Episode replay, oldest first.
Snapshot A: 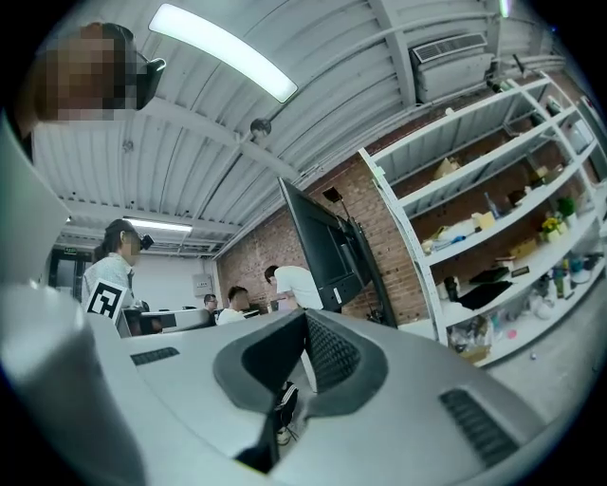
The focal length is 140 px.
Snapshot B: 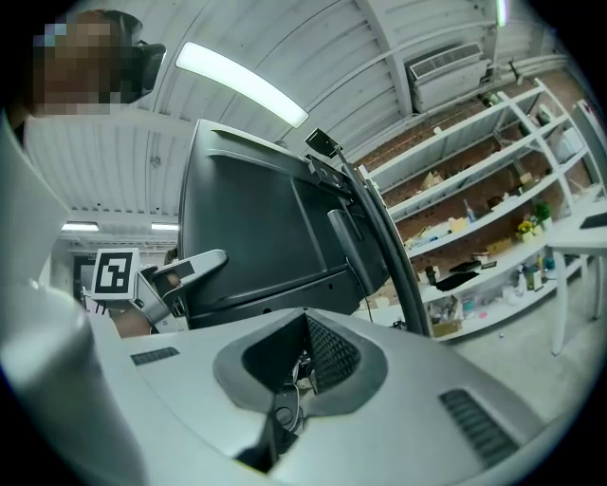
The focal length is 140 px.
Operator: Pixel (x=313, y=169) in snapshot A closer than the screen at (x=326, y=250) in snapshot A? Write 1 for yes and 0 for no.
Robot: 0
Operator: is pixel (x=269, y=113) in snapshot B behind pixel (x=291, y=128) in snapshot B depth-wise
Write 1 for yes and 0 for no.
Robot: 0
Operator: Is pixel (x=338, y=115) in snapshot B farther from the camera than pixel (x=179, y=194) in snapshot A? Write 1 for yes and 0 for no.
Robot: 0
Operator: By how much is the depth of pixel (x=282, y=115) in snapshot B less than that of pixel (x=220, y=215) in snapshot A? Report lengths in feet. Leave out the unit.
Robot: 5.8
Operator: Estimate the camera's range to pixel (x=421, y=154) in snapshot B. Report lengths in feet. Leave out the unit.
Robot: 3.5
